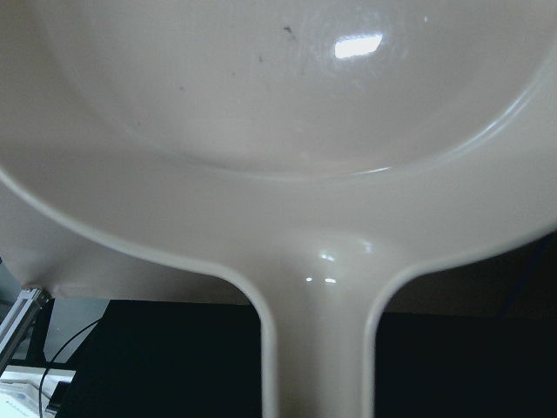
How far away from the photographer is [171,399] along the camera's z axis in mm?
566

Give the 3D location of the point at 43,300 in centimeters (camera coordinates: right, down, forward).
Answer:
(-39.2, 14.7, 67.1)

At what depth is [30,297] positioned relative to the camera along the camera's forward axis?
65.9cm

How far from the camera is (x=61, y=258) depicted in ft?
2.10

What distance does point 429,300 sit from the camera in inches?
24.48

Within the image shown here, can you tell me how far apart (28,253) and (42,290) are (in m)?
0.07

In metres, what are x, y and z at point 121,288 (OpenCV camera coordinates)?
(-0.262, 0.129, 0.674)

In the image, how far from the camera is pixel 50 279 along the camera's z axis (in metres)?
0.68

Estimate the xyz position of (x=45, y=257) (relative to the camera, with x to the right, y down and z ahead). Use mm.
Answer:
(-372, 73, 644)

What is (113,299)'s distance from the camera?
689 millimetres

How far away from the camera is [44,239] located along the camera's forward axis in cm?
62.0

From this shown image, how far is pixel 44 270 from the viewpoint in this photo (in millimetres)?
665

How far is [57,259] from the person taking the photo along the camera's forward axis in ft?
2.11
